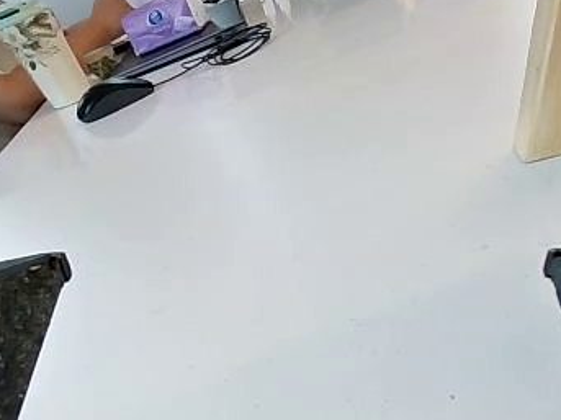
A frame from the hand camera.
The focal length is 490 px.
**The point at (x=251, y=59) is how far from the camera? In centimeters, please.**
~69.6 centimeters

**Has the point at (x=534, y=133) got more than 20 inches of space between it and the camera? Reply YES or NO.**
NO

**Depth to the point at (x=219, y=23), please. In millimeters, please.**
~840 millimeters

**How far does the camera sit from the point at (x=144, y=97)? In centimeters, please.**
~71.5 centimeters

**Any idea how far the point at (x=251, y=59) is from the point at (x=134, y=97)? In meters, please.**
~0.170 meters

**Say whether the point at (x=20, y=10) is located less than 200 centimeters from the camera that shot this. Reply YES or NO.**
YES

